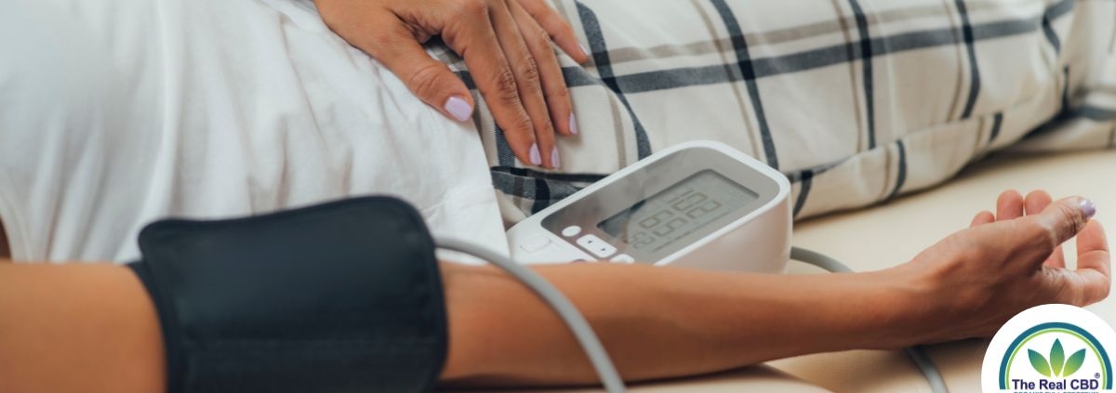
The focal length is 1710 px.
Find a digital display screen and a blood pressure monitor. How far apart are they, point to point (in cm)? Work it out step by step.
Digital display screen: at (677, 211), depth: about 85.6 cm
Blood pressure monitor: at (670, 215), depth: about 85.4 cm
Gap in the image plane: about 0.4 cm
Depth gap = 85.6 - 85.4 = 0.2 cm
Distance = sqrt(gap in the image plane^2 + depth gap^2) = sqrt(0.4^2 + 0.2^2) = 0.4 cm
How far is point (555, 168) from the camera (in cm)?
88.9
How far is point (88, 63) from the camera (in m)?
0.781
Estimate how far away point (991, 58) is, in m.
1.008
